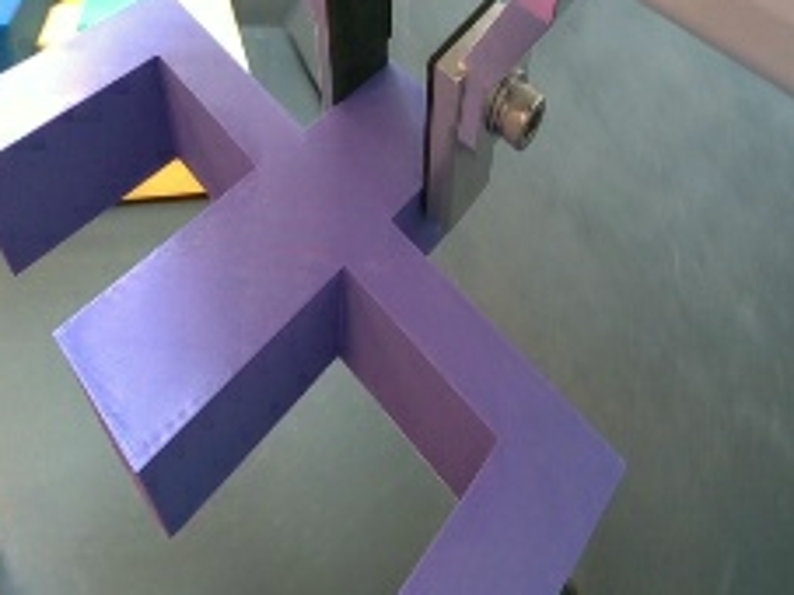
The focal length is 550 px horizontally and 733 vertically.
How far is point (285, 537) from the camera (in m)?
0.204
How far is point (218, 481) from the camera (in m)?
0.121
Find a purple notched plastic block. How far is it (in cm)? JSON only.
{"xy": [306, 253], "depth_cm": 12.5}
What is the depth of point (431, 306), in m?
0.120
